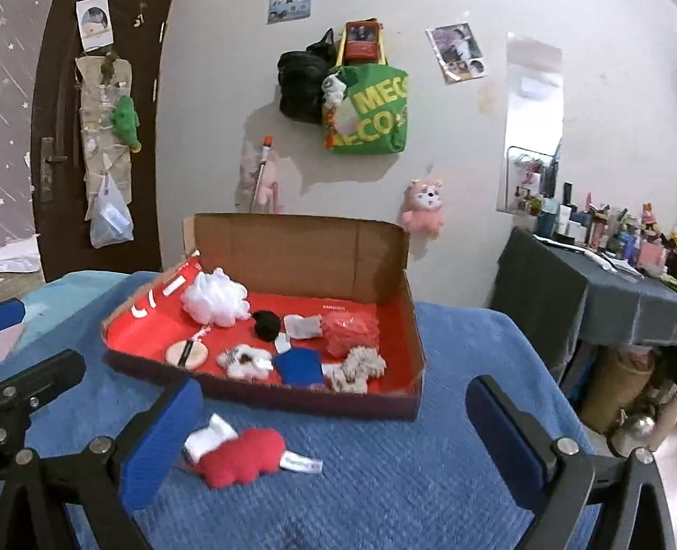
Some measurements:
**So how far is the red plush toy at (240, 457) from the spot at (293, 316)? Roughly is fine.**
270 millimeters

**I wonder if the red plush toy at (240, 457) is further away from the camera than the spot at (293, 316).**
No

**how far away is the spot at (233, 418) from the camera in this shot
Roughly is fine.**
277 millimeters

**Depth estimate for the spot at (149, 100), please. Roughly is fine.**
1281 millimeters

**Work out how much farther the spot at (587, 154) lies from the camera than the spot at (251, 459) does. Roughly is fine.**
891 millimeters

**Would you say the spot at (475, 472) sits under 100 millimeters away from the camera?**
No

